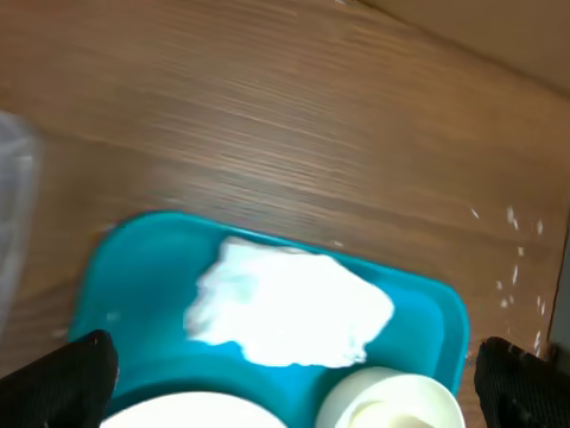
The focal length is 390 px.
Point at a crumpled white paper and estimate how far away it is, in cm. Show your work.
Location: (291, 302)
Edges: (202, 276), (372, 340)
Span in pixels = √((372 − 202)² + (340 − 276)²) = 182 px
Actual span ≈ 13.2 cm
Distance = focal length × actual span ÷ span in pixels = 390 × 13.2 ÷ 182 = 28.3 cm
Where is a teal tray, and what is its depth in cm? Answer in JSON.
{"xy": [137, 262], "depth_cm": 25.7}
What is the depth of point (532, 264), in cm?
37.9
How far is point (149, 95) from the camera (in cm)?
26.2
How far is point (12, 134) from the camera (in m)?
0.230
